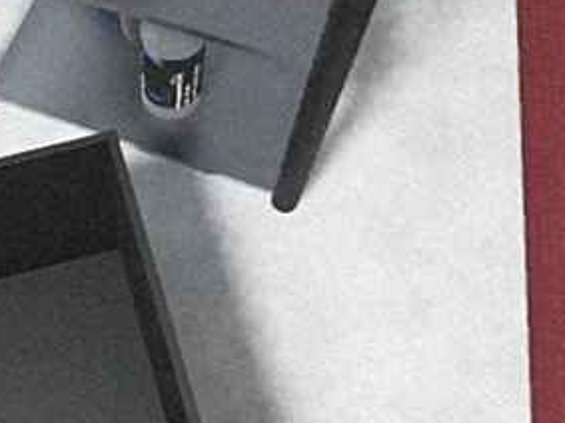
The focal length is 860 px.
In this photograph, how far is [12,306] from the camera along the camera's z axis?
0.588 meters

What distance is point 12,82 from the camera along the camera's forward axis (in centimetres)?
65.6

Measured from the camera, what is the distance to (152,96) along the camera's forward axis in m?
0.639

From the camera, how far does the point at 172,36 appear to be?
22.41 inches

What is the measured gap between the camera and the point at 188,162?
64.8cm

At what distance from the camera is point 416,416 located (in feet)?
1.980

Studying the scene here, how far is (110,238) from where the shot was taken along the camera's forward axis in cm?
59.4

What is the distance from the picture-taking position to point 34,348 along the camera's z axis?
57.9 centimetres

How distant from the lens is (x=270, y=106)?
2.219ft
